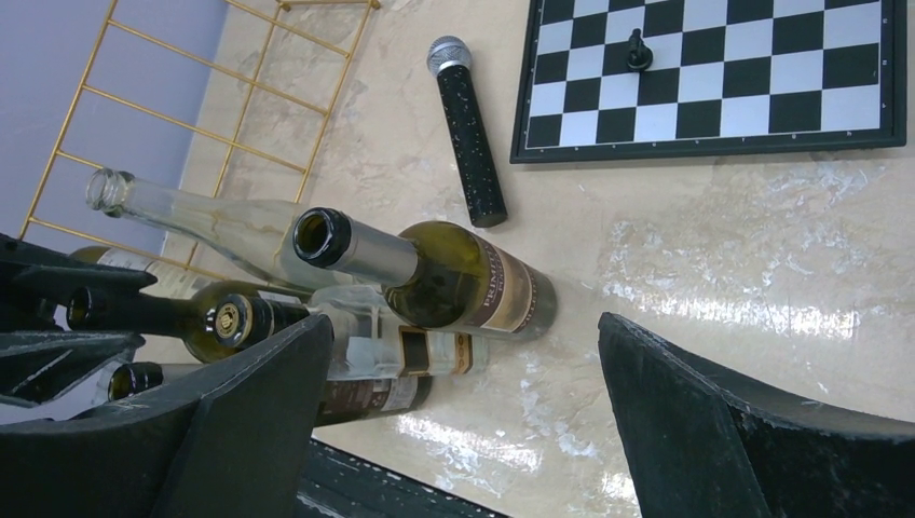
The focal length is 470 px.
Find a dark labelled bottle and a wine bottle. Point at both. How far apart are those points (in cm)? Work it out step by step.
Dark labelled bottle: pixel (103, 310), depth ~ 29.9 cm
Wine bottle: pixel (459, 286), depth ~ 29.5 cm
Offset across the image ~ 23.1 cm
Depth offset = 29.9 - 29.5 = 0.4 cm
Total distance = sqrt(offset across the image**2 + depth offset**2) = sqrt(23.1**2 + 0.4**2) = 23.1 cm
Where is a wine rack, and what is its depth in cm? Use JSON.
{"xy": [253, 81], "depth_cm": 67.6}
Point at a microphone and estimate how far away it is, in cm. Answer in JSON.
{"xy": [449, 53], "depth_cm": 52.0}
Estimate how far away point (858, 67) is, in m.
0.364
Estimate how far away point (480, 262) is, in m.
0.304
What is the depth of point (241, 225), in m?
0.366
